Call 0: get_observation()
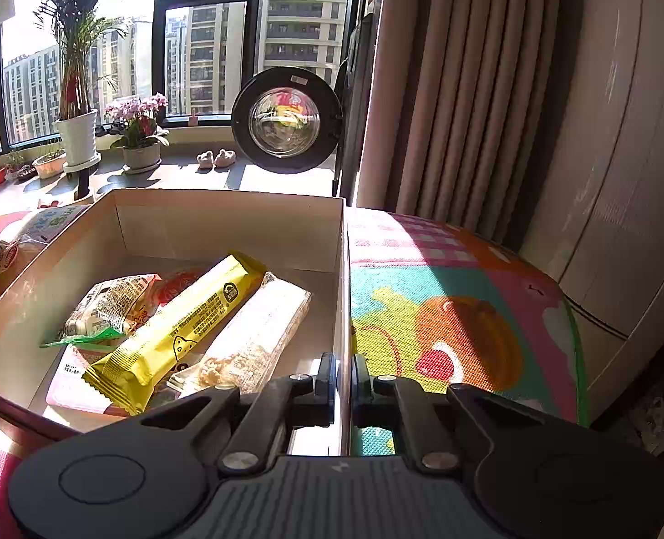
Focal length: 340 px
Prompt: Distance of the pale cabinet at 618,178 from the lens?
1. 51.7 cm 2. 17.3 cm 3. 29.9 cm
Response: 3. 29.9 cm

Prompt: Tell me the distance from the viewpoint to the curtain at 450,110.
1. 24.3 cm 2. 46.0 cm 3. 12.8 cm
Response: 2. 46.0 cm

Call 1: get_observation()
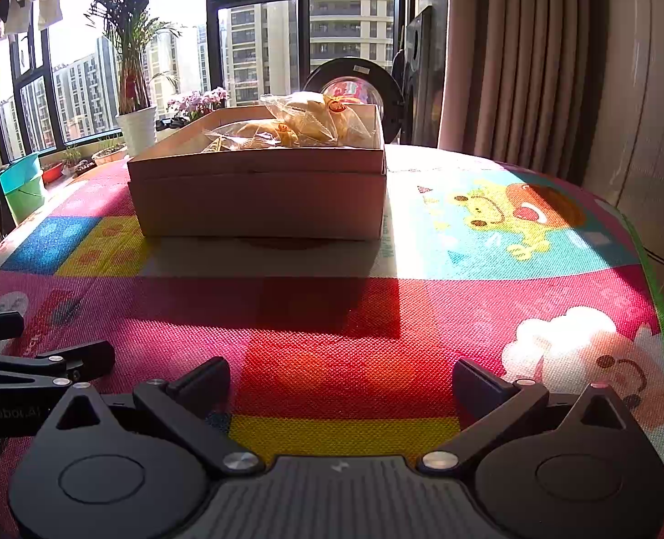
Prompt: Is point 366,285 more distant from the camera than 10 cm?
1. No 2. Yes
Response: 2. Yes

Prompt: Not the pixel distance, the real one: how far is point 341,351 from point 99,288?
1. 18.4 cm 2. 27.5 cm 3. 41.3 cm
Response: 1. 18.4 cm

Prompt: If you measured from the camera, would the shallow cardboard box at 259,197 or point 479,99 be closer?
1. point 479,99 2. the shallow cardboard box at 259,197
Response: 2. the shallow cardboard box at 259,197

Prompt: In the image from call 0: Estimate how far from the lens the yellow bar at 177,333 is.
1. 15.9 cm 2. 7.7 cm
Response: 1. 15.9 cm

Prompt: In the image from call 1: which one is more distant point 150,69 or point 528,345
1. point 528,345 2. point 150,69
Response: 2. point 150,69

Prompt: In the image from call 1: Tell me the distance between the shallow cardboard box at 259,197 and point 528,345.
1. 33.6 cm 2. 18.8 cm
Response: 2. 18.8 cm

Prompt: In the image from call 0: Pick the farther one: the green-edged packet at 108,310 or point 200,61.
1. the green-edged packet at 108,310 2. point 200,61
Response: 2. point 200,61

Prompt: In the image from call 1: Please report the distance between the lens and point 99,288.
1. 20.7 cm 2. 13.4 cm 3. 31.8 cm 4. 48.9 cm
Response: 1. 20.7 cm

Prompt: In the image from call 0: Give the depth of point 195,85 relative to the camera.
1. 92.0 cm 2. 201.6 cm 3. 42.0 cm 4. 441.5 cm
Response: 2. 201.6 cm

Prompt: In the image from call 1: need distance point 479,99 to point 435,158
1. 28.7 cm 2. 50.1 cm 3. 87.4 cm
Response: 1. 28.7 cm

